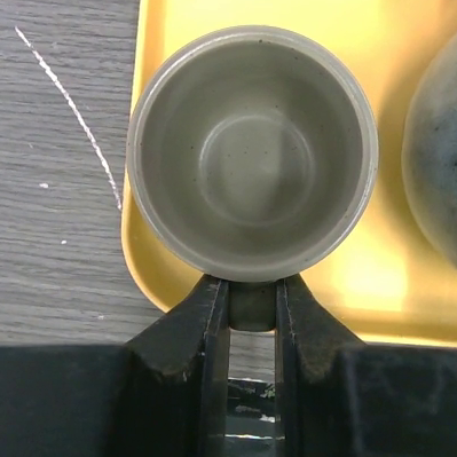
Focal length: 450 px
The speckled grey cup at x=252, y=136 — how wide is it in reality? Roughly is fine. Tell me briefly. About 6 cm across.
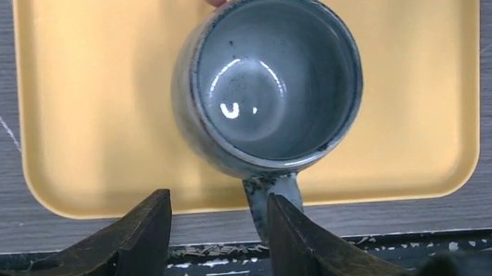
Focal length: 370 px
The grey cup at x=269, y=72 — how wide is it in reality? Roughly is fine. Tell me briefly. About 9 cm across.
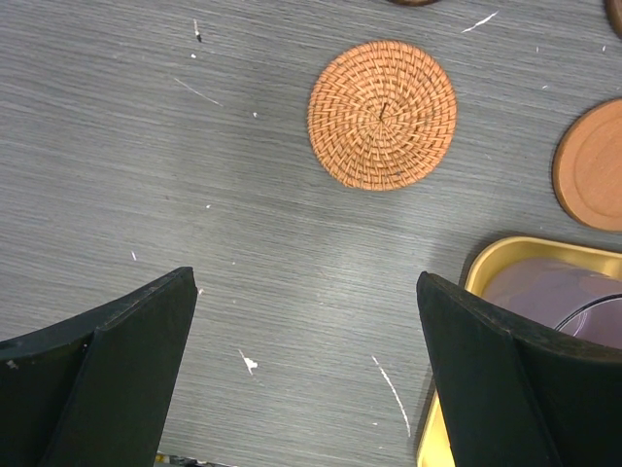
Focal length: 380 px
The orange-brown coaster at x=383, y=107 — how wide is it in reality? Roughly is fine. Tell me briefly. About 10 cm across.
